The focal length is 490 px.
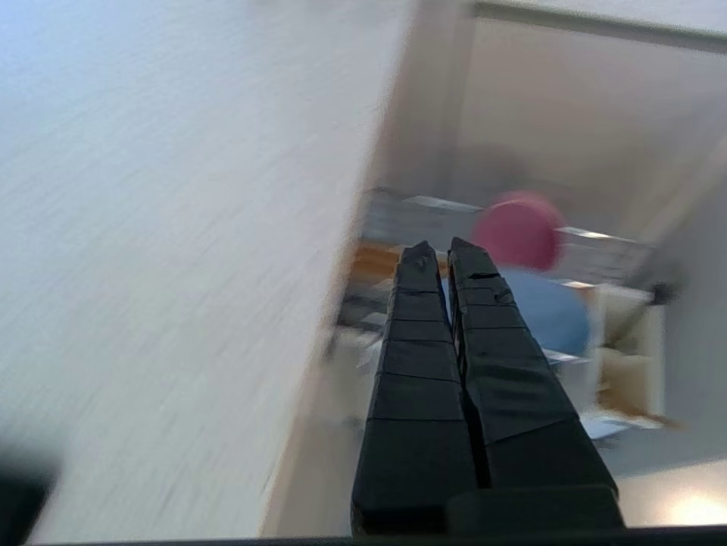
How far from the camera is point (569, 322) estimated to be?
506 millimetres

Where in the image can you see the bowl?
(519, 232)

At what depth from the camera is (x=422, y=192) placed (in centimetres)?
75.6

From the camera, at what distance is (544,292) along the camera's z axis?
0.50 metres

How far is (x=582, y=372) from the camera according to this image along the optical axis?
516 millimetres

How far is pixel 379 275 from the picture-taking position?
2.011ft
